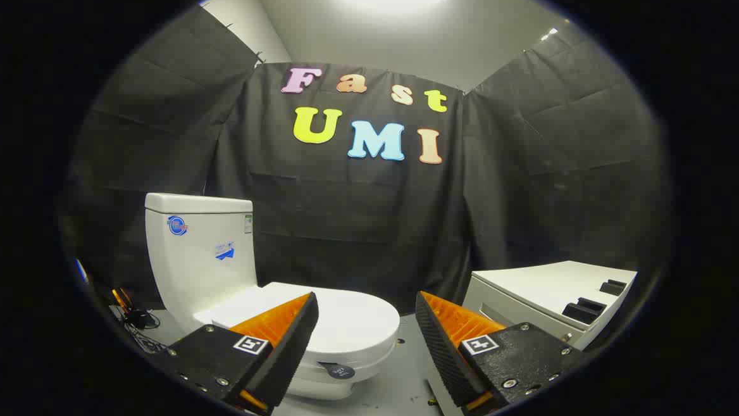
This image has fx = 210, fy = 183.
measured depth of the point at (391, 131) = 137 cm
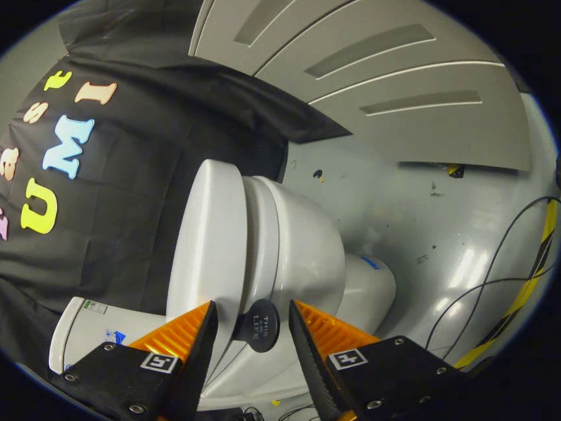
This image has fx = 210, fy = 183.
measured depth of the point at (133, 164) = 85 cm
